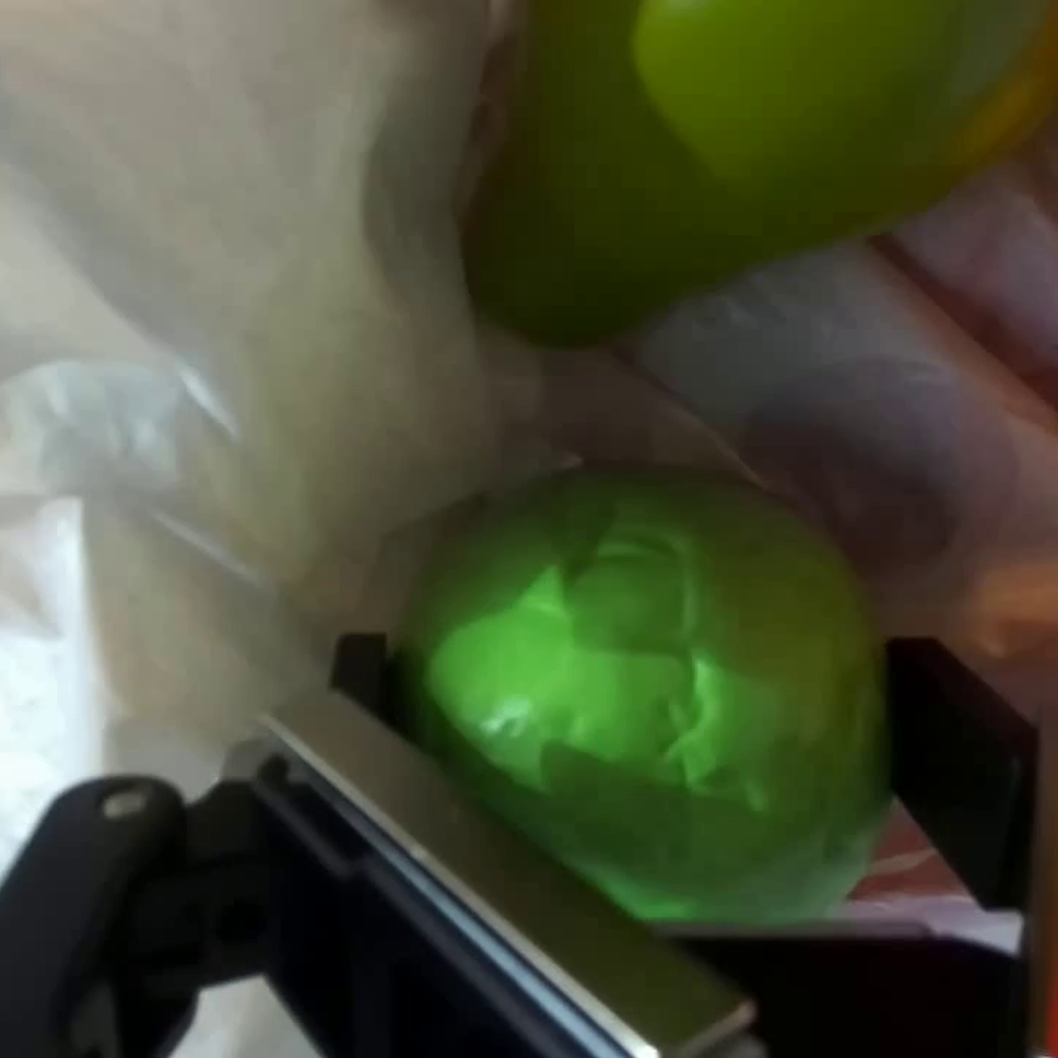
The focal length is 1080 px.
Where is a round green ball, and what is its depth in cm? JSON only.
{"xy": [645, 670], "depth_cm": 12.1}
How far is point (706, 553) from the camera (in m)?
0.131
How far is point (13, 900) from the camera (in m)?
0.091
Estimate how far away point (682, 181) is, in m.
0.117
